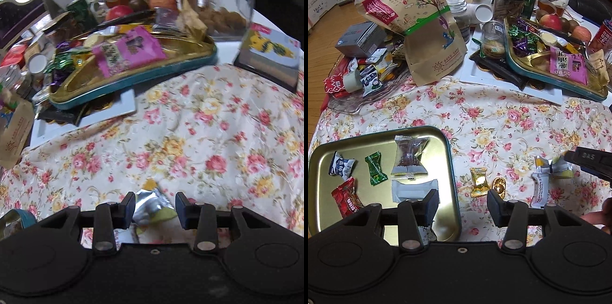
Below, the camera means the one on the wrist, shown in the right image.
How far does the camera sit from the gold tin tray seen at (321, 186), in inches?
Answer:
11.1 in.
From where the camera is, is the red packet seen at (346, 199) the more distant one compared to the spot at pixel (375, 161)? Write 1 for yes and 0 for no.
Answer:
0
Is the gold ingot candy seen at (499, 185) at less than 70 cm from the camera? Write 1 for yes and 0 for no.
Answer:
1
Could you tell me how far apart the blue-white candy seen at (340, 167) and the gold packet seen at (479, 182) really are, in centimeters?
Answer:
25.9 cm.
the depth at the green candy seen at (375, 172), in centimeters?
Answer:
28.4 cm.
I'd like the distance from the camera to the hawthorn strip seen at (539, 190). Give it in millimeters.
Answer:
276 mm.
